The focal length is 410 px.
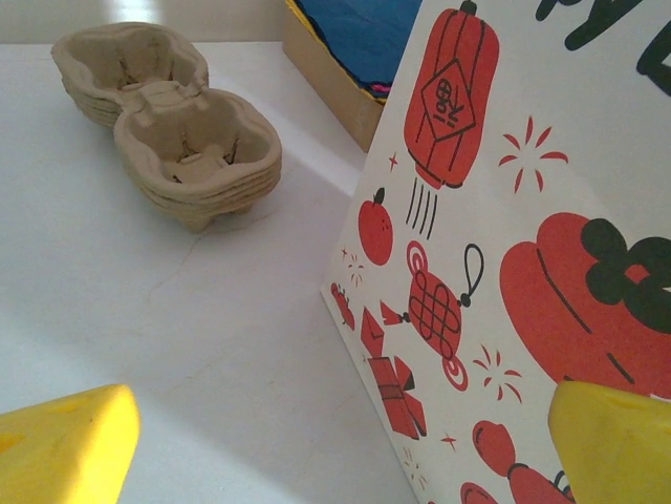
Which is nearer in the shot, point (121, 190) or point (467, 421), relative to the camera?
point (467, 421)

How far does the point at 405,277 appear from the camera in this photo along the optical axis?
0.204 metres

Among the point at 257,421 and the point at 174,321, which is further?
the point at 174,321

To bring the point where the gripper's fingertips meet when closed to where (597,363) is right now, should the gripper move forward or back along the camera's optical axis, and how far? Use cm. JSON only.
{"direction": "forward", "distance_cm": 2.5}

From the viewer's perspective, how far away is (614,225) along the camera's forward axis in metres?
0.106

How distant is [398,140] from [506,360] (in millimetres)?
101

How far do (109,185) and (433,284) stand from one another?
0.287m

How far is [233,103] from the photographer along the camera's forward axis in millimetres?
325

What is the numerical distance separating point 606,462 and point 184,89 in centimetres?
34.5

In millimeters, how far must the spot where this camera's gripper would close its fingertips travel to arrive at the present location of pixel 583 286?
78

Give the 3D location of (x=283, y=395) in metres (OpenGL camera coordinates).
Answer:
(-0.034, -0.093, -0.267)

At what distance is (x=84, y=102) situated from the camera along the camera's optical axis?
1.025 feet

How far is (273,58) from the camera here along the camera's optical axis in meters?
0.505

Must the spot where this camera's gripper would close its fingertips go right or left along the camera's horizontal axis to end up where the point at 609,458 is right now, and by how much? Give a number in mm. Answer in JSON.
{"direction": "right", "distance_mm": 48}

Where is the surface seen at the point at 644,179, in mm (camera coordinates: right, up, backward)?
(73, 17, -97)

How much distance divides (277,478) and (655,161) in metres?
0.235

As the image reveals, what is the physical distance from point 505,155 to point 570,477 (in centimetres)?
9.1

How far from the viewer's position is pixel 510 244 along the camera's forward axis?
139 mm

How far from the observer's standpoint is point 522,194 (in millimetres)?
130

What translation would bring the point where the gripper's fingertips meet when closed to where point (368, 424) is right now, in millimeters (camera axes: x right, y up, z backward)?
(19, -77, -173)

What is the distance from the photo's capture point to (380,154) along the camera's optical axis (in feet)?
0.654

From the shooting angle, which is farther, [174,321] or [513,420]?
[174,321]

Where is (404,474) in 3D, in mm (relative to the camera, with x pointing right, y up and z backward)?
(42, -137, -252)

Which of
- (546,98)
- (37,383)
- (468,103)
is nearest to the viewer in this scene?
(546,98)

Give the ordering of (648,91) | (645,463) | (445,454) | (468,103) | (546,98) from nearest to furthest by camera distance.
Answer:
1. (645,463)
2. (648,91)
3. (546,98)
4. (468,103)
5. (445,454)

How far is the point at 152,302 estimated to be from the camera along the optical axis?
0.286 metres

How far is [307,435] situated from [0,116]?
38.0 cm
